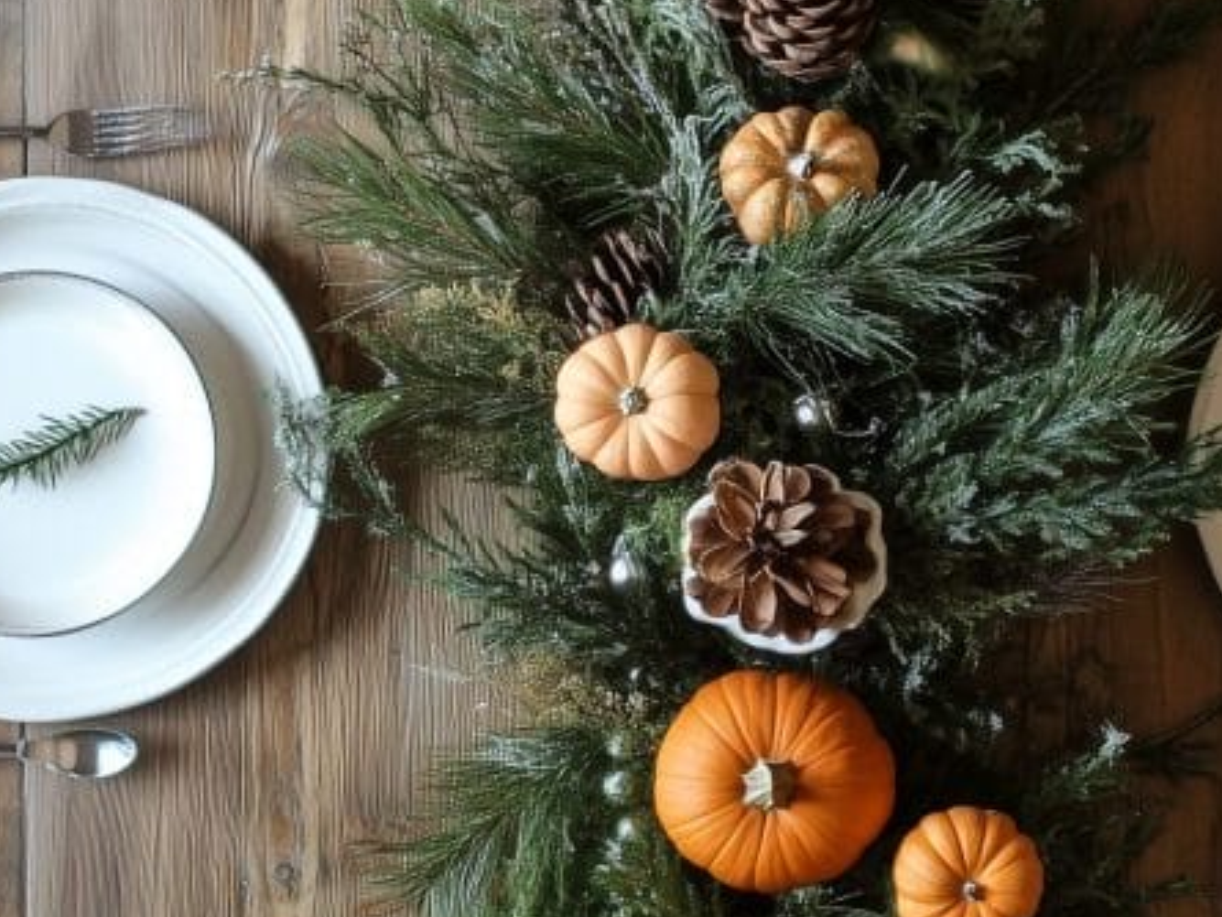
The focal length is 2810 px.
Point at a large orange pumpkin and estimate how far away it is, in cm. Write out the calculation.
Location: (773, 781)
Opposite edges: (654, 772), (891, 789)
Size in the image = √((891 − 654)² + (789 − 772)²) = 238 px
Actual size ≈ 11.0 cm
Depth = focal length × actual size / size in the image = 2810 × 11.0 / 238 = 129.9 cm
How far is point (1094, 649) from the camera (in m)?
1.56
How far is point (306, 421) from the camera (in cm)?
151.7
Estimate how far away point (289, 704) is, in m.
1.58
